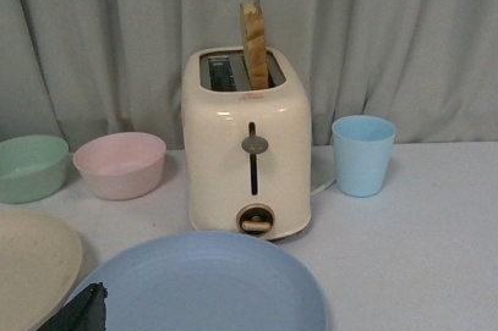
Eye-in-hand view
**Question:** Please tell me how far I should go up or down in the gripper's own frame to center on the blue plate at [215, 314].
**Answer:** down 26.0 cm

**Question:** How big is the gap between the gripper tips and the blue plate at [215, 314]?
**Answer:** 35.9 cm

